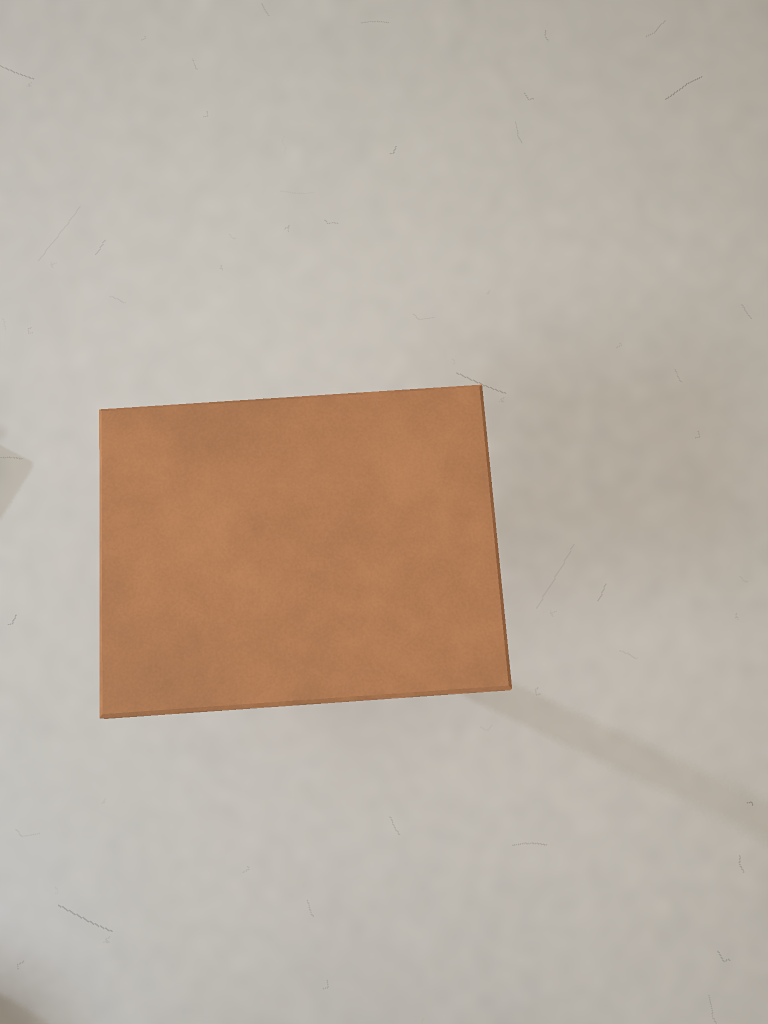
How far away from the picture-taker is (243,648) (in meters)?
0.274

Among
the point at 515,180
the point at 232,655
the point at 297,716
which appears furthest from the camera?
the point at 515,180

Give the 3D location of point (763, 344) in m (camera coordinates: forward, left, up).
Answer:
(0.454, -0.175, 0.077)

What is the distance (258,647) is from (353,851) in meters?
0.164

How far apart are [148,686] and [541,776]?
199 mm

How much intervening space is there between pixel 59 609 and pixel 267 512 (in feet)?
0.595

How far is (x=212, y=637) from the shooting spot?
274 millimetres

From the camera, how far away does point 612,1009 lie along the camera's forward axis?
0.387 m

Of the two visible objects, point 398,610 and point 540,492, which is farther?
point 540,492

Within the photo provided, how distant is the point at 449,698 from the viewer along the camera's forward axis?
0.416 m

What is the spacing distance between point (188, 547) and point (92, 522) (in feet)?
0.555

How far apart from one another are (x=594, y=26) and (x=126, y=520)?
37.0 cm

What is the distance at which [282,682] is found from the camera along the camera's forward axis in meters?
0.272

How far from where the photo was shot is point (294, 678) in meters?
0.272

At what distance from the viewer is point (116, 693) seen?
10.66 inches

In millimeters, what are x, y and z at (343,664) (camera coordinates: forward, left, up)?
(273, 11, -42)

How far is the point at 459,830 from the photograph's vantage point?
40.3cm

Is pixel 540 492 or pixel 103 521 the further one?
pixel 540 492

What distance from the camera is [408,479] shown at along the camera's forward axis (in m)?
0.285

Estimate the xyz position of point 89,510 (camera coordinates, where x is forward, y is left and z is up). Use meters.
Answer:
(0.434, 0.130, 0.001)

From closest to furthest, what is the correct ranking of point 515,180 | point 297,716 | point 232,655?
point 232,655 < point 297,716 < point 515,180

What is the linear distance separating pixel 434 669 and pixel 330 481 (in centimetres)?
6.1
